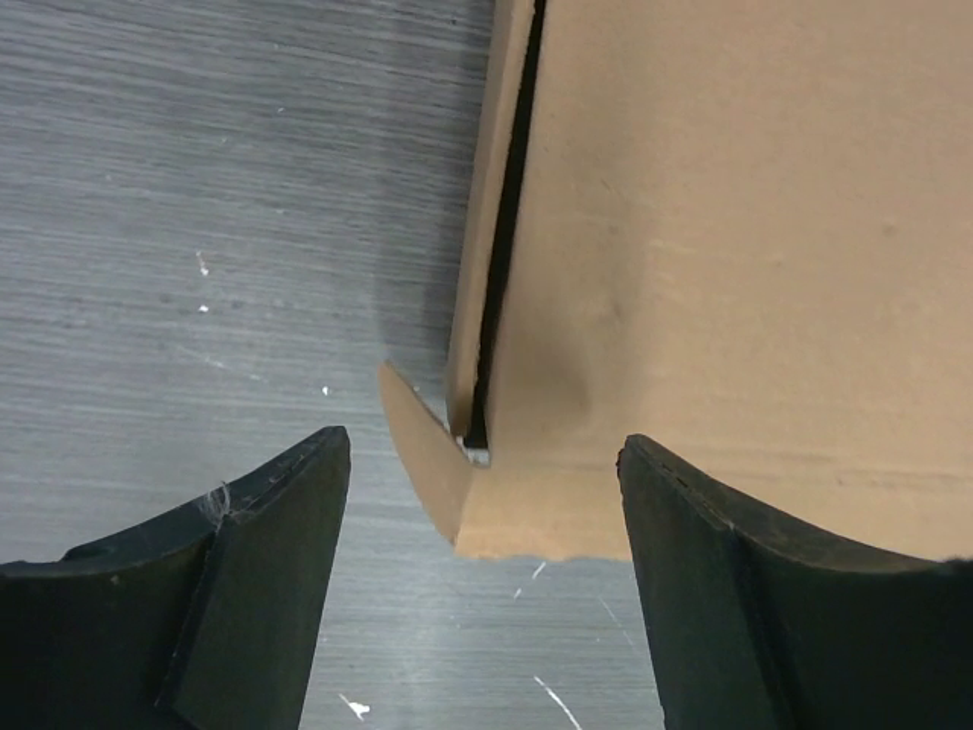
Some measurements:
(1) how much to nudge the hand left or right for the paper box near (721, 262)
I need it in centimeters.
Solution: 7 right
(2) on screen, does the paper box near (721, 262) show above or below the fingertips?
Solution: above
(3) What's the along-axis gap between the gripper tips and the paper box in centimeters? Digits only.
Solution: 5
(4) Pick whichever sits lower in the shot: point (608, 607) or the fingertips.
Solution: point (608, 607)
